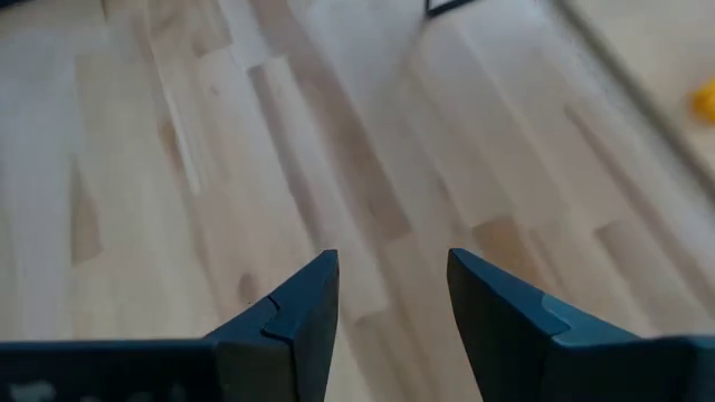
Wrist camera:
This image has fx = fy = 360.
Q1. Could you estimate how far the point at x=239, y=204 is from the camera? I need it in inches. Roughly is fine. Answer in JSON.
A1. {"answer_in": 13}

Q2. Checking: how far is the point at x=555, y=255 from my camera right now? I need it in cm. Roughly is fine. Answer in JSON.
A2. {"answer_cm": 30}

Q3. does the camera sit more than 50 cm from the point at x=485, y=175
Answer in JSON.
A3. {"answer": false}

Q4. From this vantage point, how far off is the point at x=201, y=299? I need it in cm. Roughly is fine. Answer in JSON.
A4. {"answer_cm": 31}

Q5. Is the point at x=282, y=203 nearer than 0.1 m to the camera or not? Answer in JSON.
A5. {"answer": false}

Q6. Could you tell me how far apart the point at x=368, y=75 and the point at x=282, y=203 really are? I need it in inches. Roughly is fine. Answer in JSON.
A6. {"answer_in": 6}

